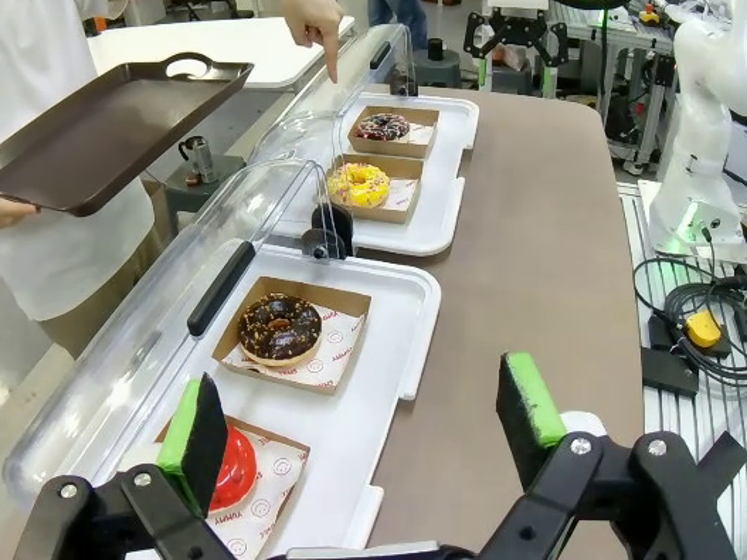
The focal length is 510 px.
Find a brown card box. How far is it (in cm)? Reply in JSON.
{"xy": [350, 304], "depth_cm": 58.8}
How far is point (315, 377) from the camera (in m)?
0.529
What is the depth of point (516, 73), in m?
2.498
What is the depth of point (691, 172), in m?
0.743
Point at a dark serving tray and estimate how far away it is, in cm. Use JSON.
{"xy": [80, 128], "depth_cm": 62.5}
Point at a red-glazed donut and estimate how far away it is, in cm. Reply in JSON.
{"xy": [237, 475], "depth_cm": 41.8}
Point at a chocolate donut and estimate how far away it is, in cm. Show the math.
Location: (281, 325)
Endpoints: (238, 329), (321, 329)
Size in the image = 321 - 238 = 83 px
Actual size ≈ 9.0 cm
Distance = focal length × actual size / size in the image = 510 × 9.0 / 83 = 55.3 cm
